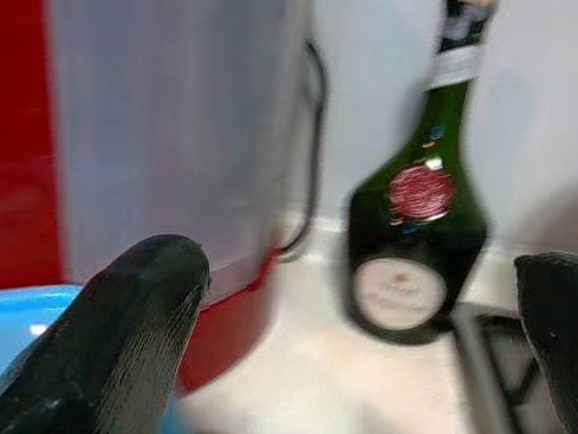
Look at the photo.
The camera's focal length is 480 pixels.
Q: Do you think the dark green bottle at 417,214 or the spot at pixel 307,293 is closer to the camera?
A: dark green bottle at 417,214
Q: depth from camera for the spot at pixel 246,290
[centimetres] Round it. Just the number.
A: 30
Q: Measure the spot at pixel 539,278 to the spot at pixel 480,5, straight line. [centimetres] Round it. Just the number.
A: 23
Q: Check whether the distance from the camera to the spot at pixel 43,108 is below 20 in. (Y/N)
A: Y
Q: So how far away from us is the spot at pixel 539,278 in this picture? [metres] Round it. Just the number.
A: 0.09
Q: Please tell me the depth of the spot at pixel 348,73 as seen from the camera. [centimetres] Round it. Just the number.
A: 36
